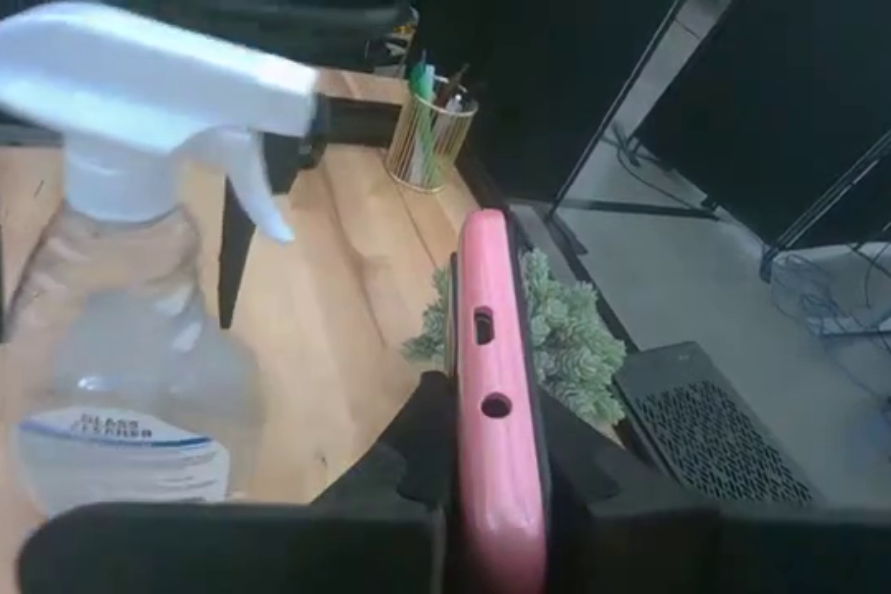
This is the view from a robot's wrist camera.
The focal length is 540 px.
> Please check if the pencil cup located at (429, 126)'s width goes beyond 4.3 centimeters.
yes
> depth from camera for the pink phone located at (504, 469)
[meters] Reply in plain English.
Measured from the camera, the pink phone located at (504, 469) is 0.064 meters away.
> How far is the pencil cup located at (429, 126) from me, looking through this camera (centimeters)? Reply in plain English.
Relative to the camera, the pencil cup located at (429, 126) sits at a depth of 57.7 centimeters.
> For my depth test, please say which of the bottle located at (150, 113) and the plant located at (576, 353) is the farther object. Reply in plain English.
Of the bottle located at (150, 113) and the plant located at (576, 353), the one sitting further away is the plant.
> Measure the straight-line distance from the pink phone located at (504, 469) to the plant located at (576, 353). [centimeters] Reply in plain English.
The plant located at (576, 353) lies at a distance from the pink phone located at (504, 469) of about 27.0 centimeters.
